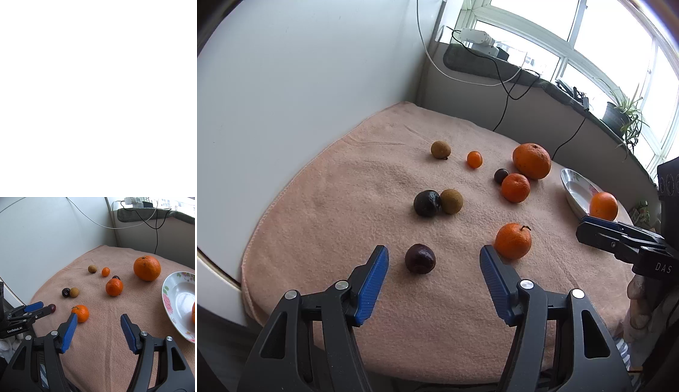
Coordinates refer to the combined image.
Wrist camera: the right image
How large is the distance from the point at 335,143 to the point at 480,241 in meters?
0.219

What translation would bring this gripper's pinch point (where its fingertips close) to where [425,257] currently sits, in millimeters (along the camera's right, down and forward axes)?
(-7, 8, 4)

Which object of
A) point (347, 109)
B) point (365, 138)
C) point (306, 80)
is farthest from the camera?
point (365, 138)

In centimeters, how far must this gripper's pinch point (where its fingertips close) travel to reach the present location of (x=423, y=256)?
1.2

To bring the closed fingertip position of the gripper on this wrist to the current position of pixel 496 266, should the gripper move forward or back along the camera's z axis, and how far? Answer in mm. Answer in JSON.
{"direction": "back", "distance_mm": 41}

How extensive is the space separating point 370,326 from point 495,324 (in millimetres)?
97

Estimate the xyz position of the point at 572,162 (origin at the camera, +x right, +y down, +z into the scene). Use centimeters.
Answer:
(50.1, -13.8, 52.8)

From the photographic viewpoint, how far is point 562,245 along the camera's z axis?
0.661 ft

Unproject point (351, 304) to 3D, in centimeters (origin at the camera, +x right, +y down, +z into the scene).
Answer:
(-3.7, 4.7, 6.8)

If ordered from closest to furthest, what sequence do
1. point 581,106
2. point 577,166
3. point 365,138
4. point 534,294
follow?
point 534,294 < point 365,138 < point 581,106 < point 577,166

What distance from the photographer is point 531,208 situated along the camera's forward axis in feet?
0.804

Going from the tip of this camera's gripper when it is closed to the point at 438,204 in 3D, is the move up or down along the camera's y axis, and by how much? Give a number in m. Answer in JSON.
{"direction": "up", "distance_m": 0.031}

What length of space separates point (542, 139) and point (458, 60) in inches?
14.35

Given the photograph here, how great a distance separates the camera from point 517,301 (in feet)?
0.217

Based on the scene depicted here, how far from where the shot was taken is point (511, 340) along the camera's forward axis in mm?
111

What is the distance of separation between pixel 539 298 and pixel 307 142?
24.2 cm

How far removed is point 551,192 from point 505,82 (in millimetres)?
362

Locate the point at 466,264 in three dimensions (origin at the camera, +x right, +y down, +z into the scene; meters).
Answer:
(0.028, 0.056, 0.157)

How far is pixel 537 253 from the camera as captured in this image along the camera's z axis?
0.604ft

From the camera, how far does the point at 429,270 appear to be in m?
0.137

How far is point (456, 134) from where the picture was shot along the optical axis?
34.6 cm

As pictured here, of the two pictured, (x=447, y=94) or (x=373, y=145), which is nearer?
(x=373, y=145)

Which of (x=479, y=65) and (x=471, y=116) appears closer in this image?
(x=479, y=65)

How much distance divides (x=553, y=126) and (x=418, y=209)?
556 millimetres

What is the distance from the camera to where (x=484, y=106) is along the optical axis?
0.500 m

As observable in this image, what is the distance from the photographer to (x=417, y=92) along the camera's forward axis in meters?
0.518

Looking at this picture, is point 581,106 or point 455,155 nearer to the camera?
point 455,155
